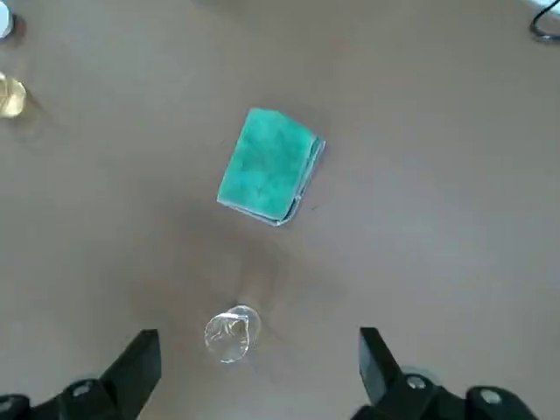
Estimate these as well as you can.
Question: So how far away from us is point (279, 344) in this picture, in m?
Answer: 0.476 meters

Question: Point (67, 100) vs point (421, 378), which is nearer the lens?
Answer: point (421, 378)

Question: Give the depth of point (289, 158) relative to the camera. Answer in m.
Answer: 0.473 meters

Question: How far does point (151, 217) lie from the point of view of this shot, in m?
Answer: 0.526 meters

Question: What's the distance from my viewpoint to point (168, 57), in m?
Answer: 0.538 meters

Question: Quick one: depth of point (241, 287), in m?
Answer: 0.492 meters

